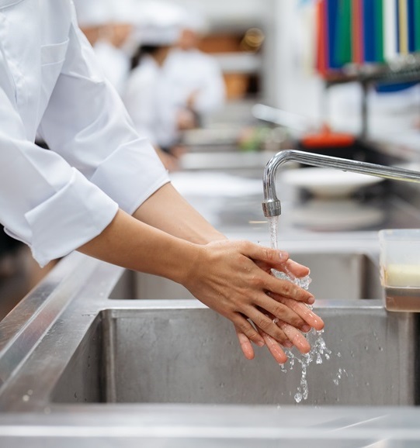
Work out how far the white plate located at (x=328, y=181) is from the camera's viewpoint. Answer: ~250.7 centimeters
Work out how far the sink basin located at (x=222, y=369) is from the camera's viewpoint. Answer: ~156.4 centimeters
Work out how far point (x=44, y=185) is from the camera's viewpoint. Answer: ~131.5 centimeters
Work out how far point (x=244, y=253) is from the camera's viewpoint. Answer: ~137.8 centimeters
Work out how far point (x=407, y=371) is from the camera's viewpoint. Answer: ~153.4 centimeters
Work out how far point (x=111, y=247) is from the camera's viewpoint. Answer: ~134.2 centimeters
